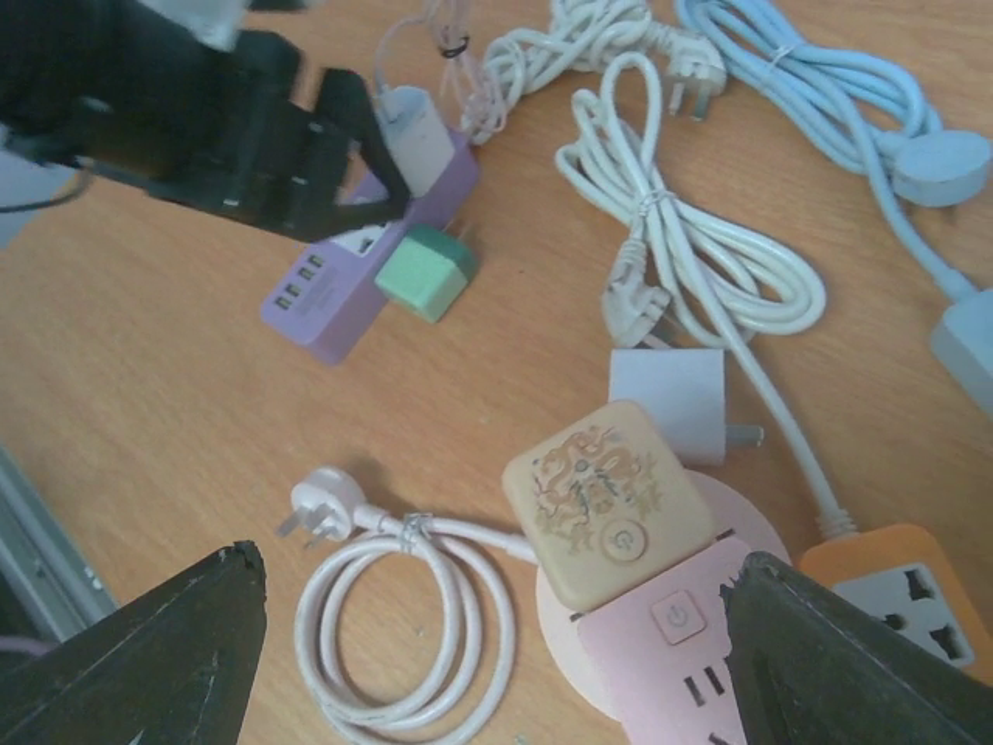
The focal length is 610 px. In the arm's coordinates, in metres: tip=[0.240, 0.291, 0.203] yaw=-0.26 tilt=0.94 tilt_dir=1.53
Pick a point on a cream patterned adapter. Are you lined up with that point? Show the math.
Cream patterned adapter: at (608, 497)
Where the gripper would land if lowered vertically: (592, 626)
Error right in the picture ~ 0.007 m
Error up in the picture ~ 0.038 m
Picture right, in the arm's axes = (cos(yaw), sin(yaw)) = (cos(-0.26), sin(-0.26)) = (0.966, -0.257)
Picture up, in the arm's axes = (-sin(yaw), cos(yaw)) = (0.257, 0.966)
Move = error right * picture right + error up * picture up = 0.007 * (0.966, -0.257) + 0.038 * (0.257, 0.966) = (0.017, 0.035) m
Goal = tip + move = (0.240, 0.291) + (0.017, 0.035) = (0.257, 0.326) m
Length of the move = sqrt(0.017**2 + 0.035**2) = 0.039 m
Lined up (within 0.02 m)? 0.039 >= 0.02, so no
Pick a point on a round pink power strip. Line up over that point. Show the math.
Round pink power strip: at (683, 652)
Where the gripper would land if lowered vertically: (592, 626)
Error right in the picture ~ 0.026 m
Error up in the picture ~ -0.008 m
Picture right, in the arm's axes = (cos(yaw), sin(yaw)) = (cos(-0.26), sin(-0.26)) = (0.966, -0.257)
Picture up, in the arm's axes = (-sin(yaw), cos(yaw)) = (0.257, 0.966)
Move = error right * picture right + error up * picture up = 0.026 * (0.966, -0.257) + (-0.008) * (0.257, 0.966) = (0.023, -0.014) m
Goal = tip + move = (0.240, 0.291) + (0.023, -0.014) = (0.263, 0.277) m
Length of the move = sqrt(0.023**2 + (-0.014)**2) = 0.027 m
Lined up already (within 0.02 m)? 0.027 >= 0.02, so no
